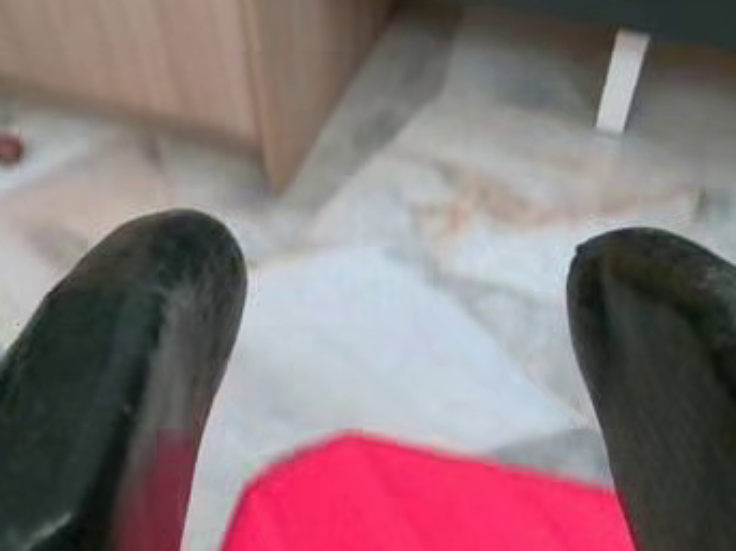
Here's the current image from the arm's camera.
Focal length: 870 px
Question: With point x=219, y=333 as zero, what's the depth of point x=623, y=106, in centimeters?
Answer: 101.1 cm

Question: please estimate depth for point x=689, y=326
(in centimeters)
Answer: 7.3 cm

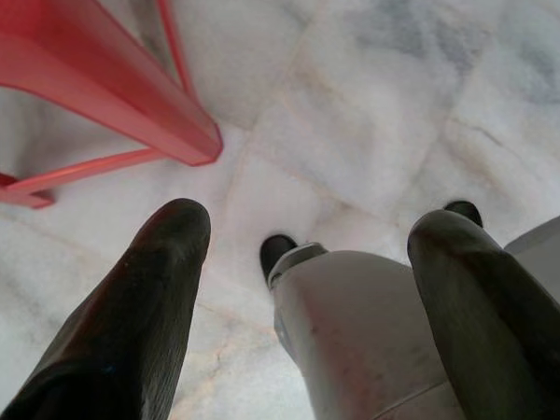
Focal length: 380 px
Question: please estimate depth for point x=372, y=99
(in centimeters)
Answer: 62.6 cm

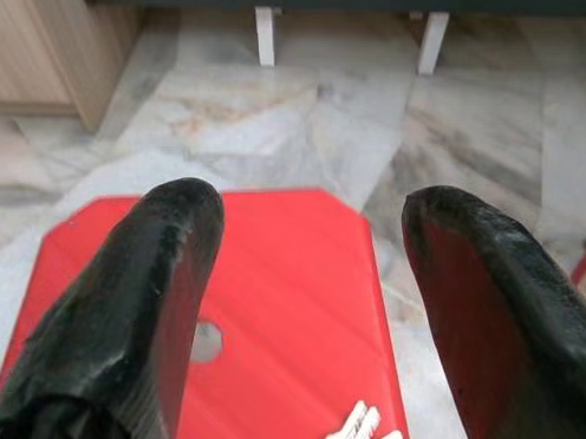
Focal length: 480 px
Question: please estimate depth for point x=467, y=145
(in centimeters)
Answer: 102.7 cm

